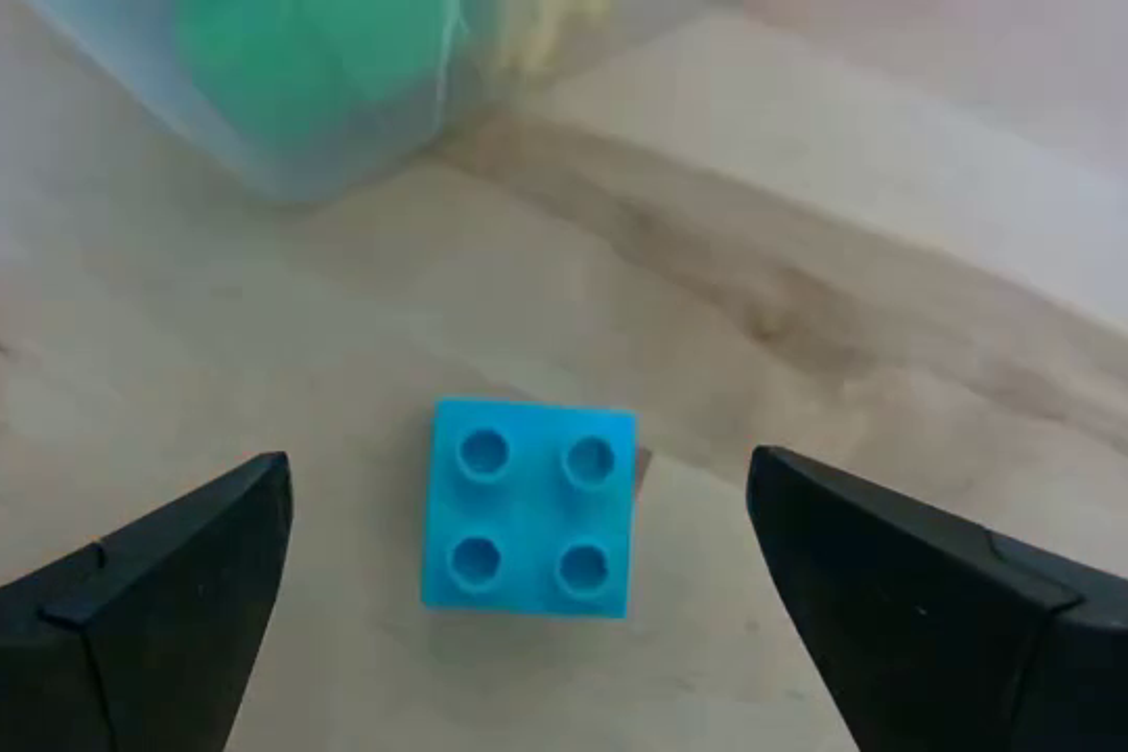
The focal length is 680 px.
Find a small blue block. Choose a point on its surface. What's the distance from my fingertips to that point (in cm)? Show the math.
Where the fingertips would meet: pixel (538, 492), depth ≈ 10.9 cm
Small blue block: pixel (529, 508), depth ≈ 10.6 cm
Forward = object depth - fingertip depth = 10.6 - 10.9 = -0.3 cm
Right of the fingertips ≈ -0.2 cm
Down from the fingertips ≈ 0.2 cm
Total distance = √(forward² + right² + down²) = √((-0.3)² + (-0.2)² + 0.2²) = 0.4 cm
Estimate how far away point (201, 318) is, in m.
0.129
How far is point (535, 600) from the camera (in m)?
0.104
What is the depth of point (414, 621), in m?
0.123
